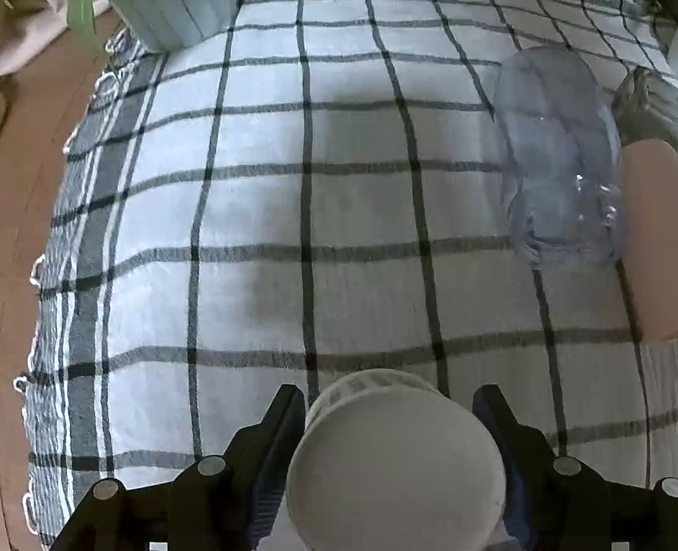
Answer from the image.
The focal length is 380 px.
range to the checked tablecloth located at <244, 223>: 20.2 cm
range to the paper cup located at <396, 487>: 7.4 cm
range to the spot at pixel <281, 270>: 19.2 cm
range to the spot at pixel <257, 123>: 22.8 cm
